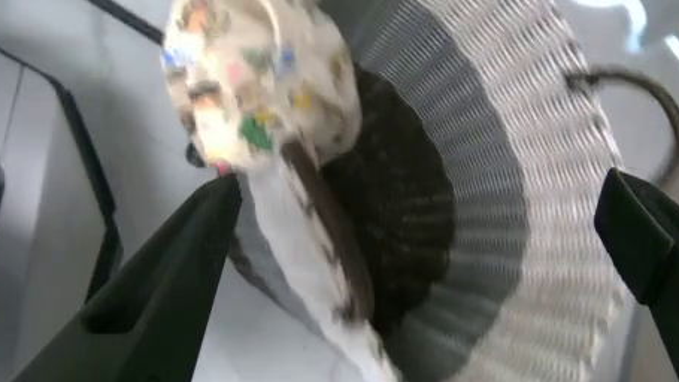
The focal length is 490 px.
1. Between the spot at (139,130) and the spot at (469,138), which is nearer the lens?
The spot at (469,138), I think.
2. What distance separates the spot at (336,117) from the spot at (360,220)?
~45.7 centimetres
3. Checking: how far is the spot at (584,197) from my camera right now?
Looks like 49.1 centimetres.
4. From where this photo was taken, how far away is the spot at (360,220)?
It's 75.9 centimetres away.
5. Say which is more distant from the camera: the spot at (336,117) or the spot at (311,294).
The spot at (311,294), by depth.
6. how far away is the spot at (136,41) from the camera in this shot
Close to 73.5 centimetres.
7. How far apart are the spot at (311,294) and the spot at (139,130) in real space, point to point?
I'd say 45.9 centimetres.
